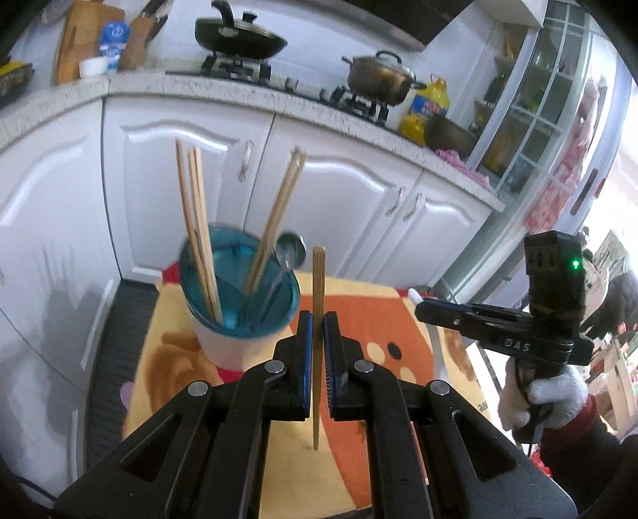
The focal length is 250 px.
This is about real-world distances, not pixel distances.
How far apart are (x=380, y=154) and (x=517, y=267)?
3.098ft

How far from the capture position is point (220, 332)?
0.616ft

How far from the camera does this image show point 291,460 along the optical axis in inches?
8.30

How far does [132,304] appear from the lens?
714mm

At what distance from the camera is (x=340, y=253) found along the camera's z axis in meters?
0.824

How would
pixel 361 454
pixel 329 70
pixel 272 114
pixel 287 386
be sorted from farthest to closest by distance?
pixel 329 70
pixel 272 114
pixel 361 454
pixel 287 386

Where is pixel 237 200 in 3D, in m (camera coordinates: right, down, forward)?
(-0.207, -0.161, 0.618)

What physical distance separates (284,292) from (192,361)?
149 millimetres

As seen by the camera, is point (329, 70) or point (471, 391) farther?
point (329, 70)

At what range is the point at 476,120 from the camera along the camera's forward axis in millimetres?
986

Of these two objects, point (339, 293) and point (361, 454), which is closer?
point (361, 454)

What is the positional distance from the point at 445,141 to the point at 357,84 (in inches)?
15.46

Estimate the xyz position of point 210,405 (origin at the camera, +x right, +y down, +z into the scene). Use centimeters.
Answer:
(-3.2, 4.5, 6.2)

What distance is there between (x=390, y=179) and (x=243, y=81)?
48.8cm

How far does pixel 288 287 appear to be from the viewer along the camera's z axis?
0.260 m

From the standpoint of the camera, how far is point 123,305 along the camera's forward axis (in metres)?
0.692

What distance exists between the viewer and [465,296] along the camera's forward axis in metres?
1.061

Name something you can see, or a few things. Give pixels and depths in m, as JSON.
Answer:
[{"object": "single wooden chopstick", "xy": [318, 319], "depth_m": 0.115}, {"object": "utensil holder", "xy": [239, 304], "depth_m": 0.275}]
